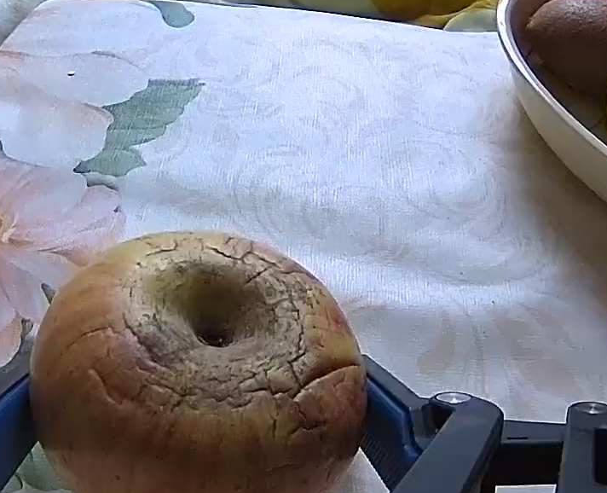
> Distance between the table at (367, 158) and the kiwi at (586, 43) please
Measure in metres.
0.118 m
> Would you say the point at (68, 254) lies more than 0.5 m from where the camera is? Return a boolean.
false
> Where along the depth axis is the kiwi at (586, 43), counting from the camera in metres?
0.254 m
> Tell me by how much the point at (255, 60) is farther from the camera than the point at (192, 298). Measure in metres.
0.162 m
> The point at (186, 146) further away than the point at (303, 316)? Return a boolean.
true
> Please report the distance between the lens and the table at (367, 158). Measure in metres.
0.240 m
